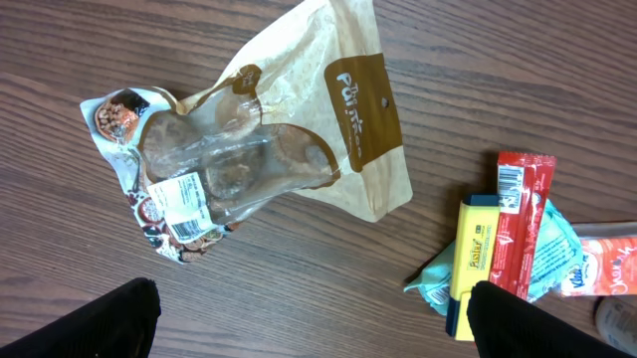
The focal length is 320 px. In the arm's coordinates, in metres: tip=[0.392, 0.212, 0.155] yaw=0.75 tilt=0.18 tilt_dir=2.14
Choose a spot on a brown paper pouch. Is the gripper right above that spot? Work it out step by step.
Brown paper pouch: at (347, 129)
Going straight down, the gripper lands at: (310, 182)
Offset right in the image ≈ 0.023 m
Offset up in the image ≈ 0.036 m
Image right, in the arm's axes = (cos(yaw), sin(yaw)) = (cos(0.75), sin(0.75)) = (0.732, 0.682)
Image up, in the arm's axes = (-sin(yaw), cos(yaw)) = (-0.682, 0.732)
Move = offset right × image right + offset up × image up = 0.023 × (0.732, 0.682) + 0.036 × (-0.682, 0.732) = (-0.008, 0.042) m
Target = tip + move = (0.392, 0.212) + (-0.008, 0.042) = (0.384, 0.254) m
Length of the move = √((-0.008)² + 0.042²) = 0.043 m
Lined up (within 0.02 m)? 0.043 ≥ 0.02, so no
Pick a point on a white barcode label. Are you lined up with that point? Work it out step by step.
White barcode label: at (179, 199)
Going straight down, the gripper lands at: (310, 182)
Offset right in the image ≈ -0.091 m
Offset up in the image ≈ -0.012 m
Image right, in the arm's axes = (cos(yaw), sin(yaw)) = (cos(0.75), sin(0.75)) = (0.732, 0.682)
Image up, in the arm's axes = (-sin(yaw), cos(yaw)) = (-0.682, 0.732)
Move = offset right × image right + offset up × image up = -0.091 × (0.732, 0.682) + (-0.012) × (-0.682, 0.732) = (-0.058, -0.071) m
Target = tip + move = (0.392, 0.212) + (-0.058, -0.071) = (0.334, 0.141) m
Length of the move = √((-0.058)² + (-0.071)²) = 0.092 m
Lined up (within 0.02 m)? 0.092 ≥ 0.02, so no
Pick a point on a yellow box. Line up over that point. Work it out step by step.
Yellow box: at (476, 260)
Going straight down, the gripper lands at: (310, 182)
Offset right in the image ≈ 0.117 m
Offset up in the image ≈ -0.055 m
Image right, in the arm's axes = (cos(yaw), sin(yaw)) = (cos(0.75), sin(0.75)) = (0.732, 0.682)
Image up, in the arm's axes = (-sin(yaw), cos(yaw)) = (-0.682, 0.732)
Move = offset right × image right + offset up × image up = 0.117 × (0.732, 0.682) + (-0.055) × (-0.682, 0.732) = (0.123, 0.040) m
Target = tip + move = (0.392, 0.212) + (0.123, 0.040) = (0.515, 0.252) m
Length of the move = √(0.123² + 0.040²) = 0.129 m
Already lined up (within 0.02 m)? 0.129 ≥ 0.02, so no
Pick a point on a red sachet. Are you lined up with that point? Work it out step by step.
Red sachet: at (518, 219)
Going straight down, the gripper lands at: (310, 182)
Offset right in the image ≈ 0.142 m
Offset up in the image ≈ -0.026 m
Image right, in the arm's axes = (cos(yaw), sin(yaw)) = (cos(0.75), sin(0.75)) = (0.732, 0.682)
Image up, in the arm's axes = (-sin(yaw), cos(yaw)) = (-0.682, 0.732)
Move = offset right × image right + offset up × image up = 0.142 × (0.732, 0.682) + (-0.026) × (-0.682, 0.732) = (0.122, 0.078) m
Target = tip + move = (0.392, 0.212) + (0.122, 0.078) = (0.514, 0.290) m
Length of the move = √(0.122² + 0.078²) = 0.145 m
Lined up (within 0.02 m)? 0.145 ≥ 0.02, so no
